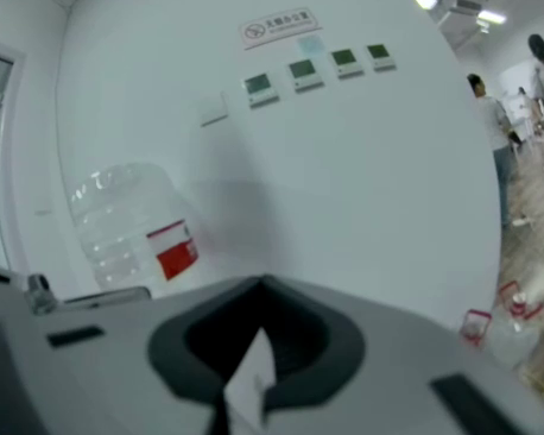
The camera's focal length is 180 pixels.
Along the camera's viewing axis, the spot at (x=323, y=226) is 479 millimeters out.
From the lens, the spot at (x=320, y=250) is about 489 millimeters away.
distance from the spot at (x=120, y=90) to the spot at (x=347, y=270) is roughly 977 millimeters
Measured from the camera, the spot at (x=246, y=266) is 507 millimeters away.
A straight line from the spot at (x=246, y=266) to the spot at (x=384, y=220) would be 408 millimeters long.
